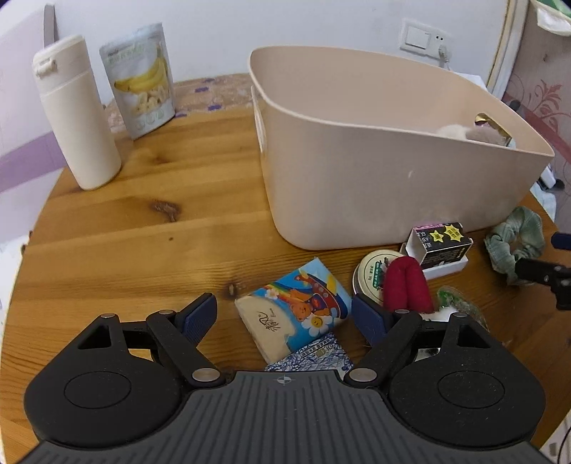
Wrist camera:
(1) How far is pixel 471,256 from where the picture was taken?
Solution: Approx. 8.2 inches
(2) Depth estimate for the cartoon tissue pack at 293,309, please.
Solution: Approx. 6.0 inches
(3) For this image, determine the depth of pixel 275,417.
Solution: Approx. 1.8 inches
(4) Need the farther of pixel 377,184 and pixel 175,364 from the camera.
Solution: Pixel 377,184
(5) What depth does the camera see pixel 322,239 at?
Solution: Approx. 7.3 inches
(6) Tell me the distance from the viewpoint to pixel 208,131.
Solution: Approx. 12.6 inches
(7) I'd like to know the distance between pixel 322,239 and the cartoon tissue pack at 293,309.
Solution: Approx. 2.2 inches
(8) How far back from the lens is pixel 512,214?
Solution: Approx. 8.2 inches
